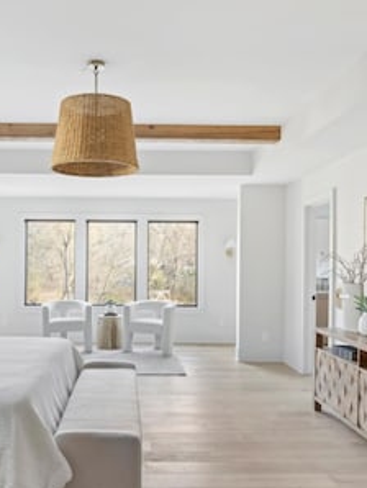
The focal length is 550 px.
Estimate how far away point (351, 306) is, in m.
4.58
